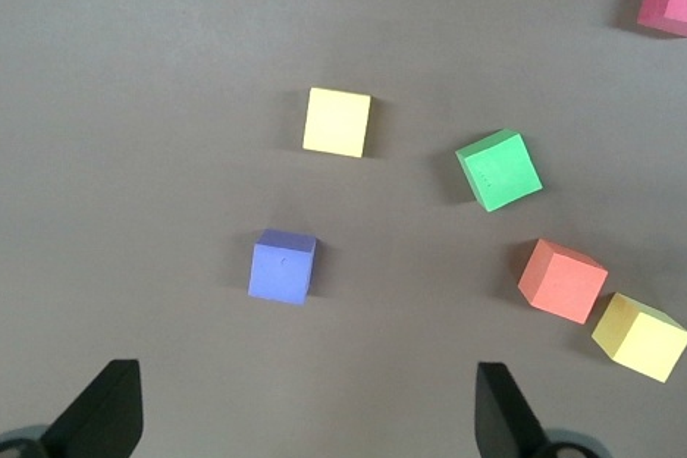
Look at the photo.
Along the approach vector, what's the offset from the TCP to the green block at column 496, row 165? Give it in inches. 16.3 in
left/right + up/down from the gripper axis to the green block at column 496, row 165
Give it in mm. Right: 163 mm and up: 41 mm
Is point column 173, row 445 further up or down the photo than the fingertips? Down
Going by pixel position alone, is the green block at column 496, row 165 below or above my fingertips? Above
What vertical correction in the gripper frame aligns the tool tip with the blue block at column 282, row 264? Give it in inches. Down: 2.6 in
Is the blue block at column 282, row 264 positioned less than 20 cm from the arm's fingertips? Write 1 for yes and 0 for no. 0
